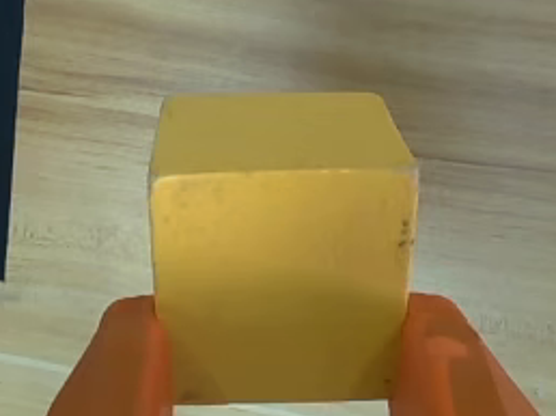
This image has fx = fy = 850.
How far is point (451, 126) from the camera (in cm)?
25.9
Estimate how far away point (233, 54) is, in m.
0.26
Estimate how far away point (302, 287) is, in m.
0.13
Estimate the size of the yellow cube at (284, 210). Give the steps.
Real span ≈ 5.3 cm
Edge pixels: (284, 93), (284, 399)
Span in pixels = 399 - 93 = 306 px
